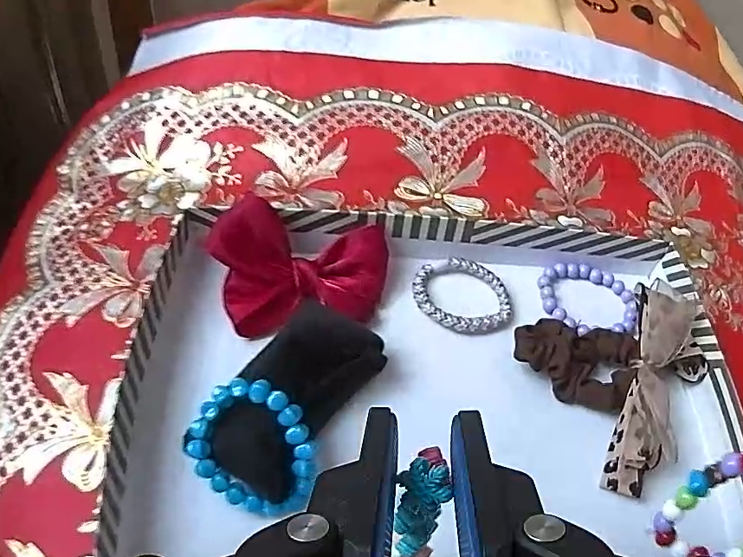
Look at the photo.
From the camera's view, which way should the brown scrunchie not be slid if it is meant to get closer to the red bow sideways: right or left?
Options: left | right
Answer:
right
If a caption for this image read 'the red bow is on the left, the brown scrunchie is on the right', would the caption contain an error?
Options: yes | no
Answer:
no
